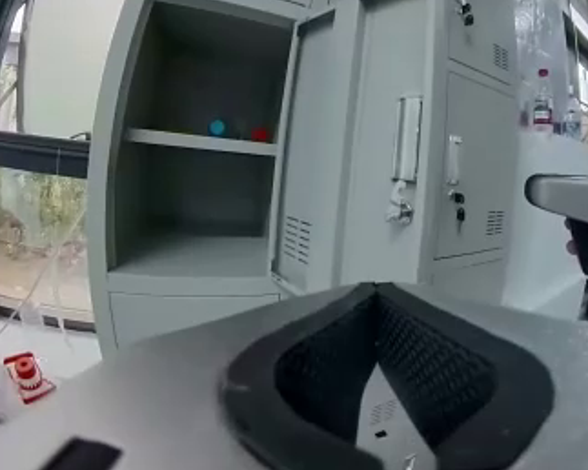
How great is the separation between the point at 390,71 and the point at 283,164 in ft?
0.726

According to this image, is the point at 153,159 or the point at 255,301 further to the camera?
the point at 153,159

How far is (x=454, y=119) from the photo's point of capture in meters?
0.474

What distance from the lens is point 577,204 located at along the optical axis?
0.384 ft

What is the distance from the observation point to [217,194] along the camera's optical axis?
2.536 feet

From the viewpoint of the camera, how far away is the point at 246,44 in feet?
1.634

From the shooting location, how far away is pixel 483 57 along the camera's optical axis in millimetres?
455

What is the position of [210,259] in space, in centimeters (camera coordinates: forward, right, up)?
(52.4, -15.1, -4.7)

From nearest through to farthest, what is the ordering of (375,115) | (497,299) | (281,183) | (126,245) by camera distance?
(375,115)
(281,183)
(126,245)
(497,299)

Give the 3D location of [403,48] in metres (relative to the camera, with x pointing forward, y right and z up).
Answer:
(0.227, 0.109, 0.195)

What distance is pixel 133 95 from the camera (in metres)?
0.391

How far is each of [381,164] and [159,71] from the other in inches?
21.06

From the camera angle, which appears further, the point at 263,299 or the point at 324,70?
the point at 263,299

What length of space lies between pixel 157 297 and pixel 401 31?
0.494 m

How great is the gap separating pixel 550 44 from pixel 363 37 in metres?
0.970

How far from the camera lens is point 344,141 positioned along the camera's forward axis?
0.995 feet

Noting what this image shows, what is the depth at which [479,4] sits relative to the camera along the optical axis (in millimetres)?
414

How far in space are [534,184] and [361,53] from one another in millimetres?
251

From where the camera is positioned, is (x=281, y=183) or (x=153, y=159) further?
(x=153, y=159)

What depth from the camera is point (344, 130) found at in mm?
300

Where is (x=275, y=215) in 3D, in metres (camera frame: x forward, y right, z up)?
(0.433, -0.028, 0.029)

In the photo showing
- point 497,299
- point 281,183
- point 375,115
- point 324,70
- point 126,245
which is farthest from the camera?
point 497,299

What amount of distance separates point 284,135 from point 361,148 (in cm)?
15.2
